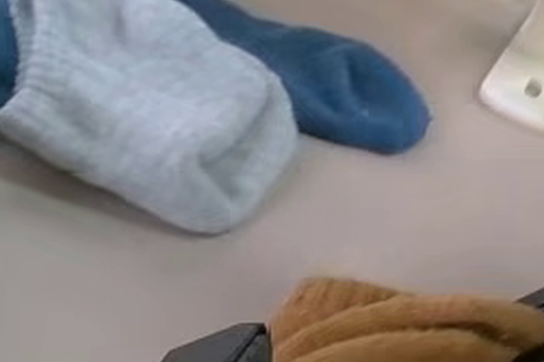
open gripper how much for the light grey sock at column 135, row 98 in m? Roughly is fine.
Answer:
around 0.09m
